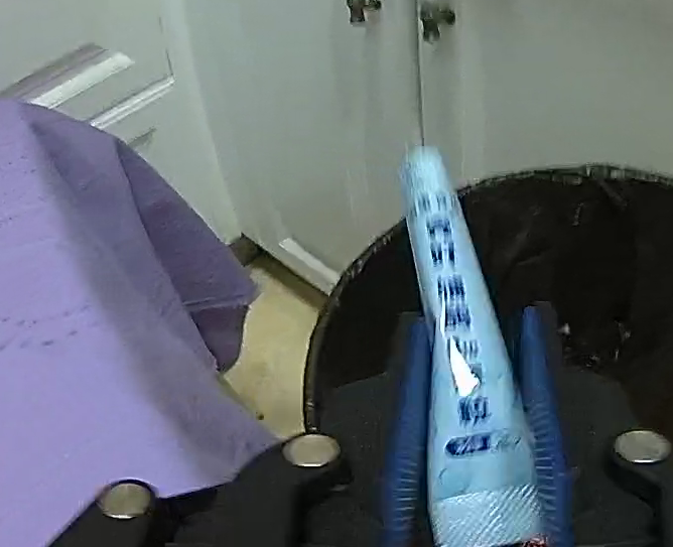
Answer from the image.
the point at [667, 161] camera range: 37.4 cm
estimated depth of the point at [180, 157]: 86.9 cm
the point at [269, 133] depth estimate: 75.5 cm
